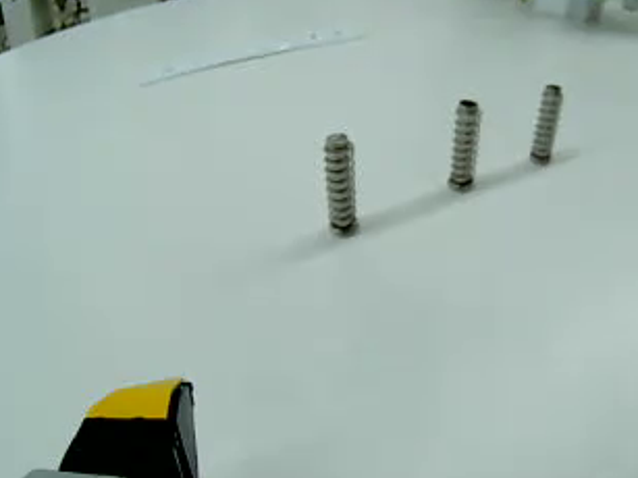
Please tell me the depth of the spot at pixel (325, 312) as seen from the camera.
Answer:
Maybe 212 mm.
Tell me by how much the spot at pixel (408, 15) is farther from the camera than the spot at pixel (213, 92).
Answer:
It's 188 mm deeper.
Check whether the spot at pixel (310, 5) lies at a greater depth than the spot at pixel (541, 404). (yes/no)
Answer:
yes
